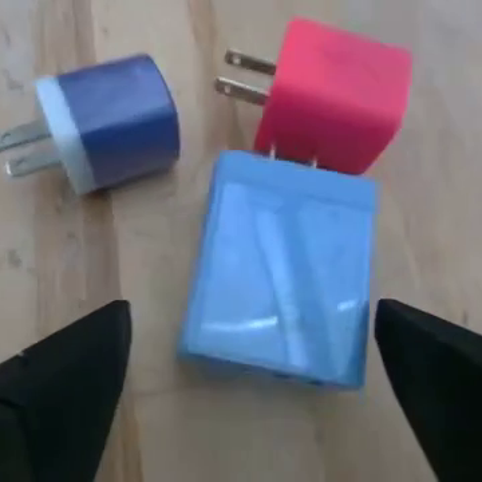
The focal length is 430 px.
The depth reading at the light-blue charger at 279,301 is 4 inches.
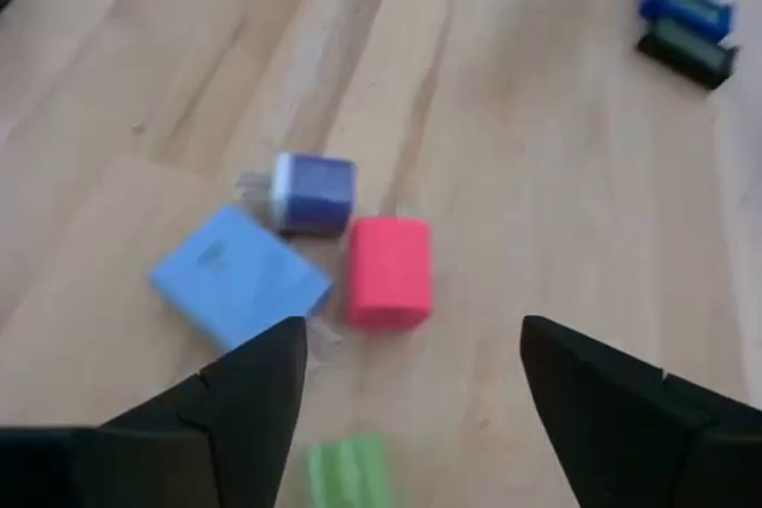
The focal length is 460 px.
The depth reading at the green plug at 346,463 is 6 inches.
